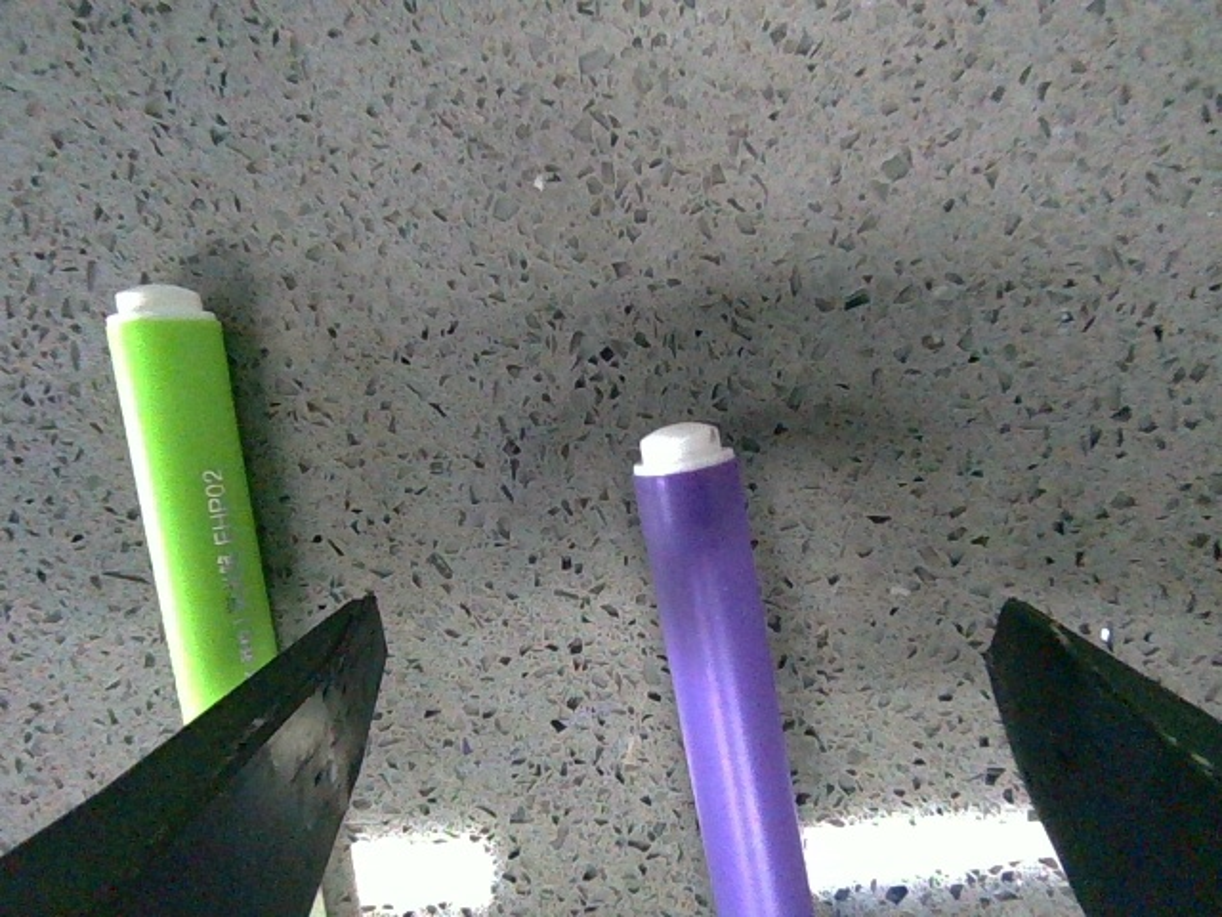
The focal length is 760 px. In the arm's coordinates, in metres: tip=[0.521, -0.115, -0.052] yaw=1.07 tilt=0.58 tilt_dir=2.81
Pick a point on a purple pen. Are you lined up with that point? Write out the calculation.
Purple pen: at (716, 652)
Spot straight below the gripper: (678, 618)
Error right in the picture ≈ 0.006 m
Error up in the picture ≈ -0.005 m
Picture right, in the arm's axes = (cos(yaw), sin(yaw)) = (cos(1.07), sin(1.07)) = (0.480, 0.877)
Picture up, in the arm's axes = (-sin(yaw), cos(yaw)) = (-0.877, 0.480)
Move = error right · picture right + error up · picture up = 0.006 · (0.480, 0.877) + (-0.005) · (-0.877, 0.480) = (0.007, 0.003) m
New position = tip + move = (0.521, -0.115) + (0.007, 0.003) = (0.528, -0.112) m
Length of the move = √(0.007² + 0.003²) = 0.008 m
Lined up (within 0.02 m)? 0.008 < 0.02, so yes
